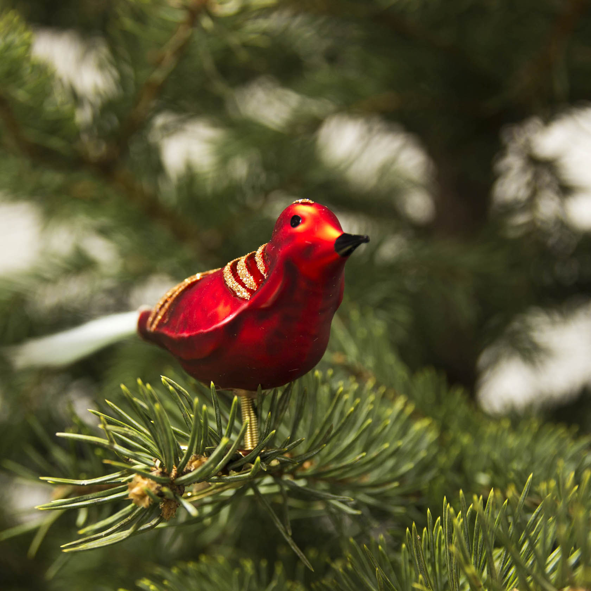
Along its longest axis, how long is the red bird ornament @ column 234, row 311?
The overall length of the red bird ornament @ column 234, row 311 works out to 130 mm.
depth from camera for the red bird ornament @ column 234, row 311
From where the picture was taken, the red bird ornament @ column 234, row 311 is about 290 mm away.
